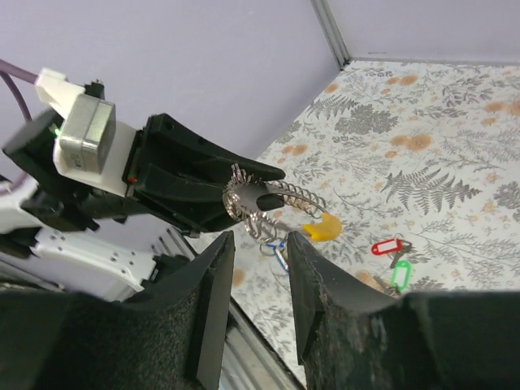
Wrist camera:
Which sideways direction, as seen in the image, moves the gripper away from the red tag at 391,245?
Left
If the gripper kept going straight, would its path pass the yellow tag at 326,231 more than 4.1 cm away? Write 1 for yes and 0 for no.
1
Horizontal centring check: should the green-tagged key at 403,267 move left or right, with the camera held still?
Left
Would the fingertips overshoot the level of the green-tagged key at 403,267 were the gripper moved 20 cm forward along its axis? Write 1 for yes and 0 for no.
1
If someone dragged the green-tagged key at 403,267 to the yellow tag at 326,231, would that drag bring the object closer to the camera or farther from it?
Closer
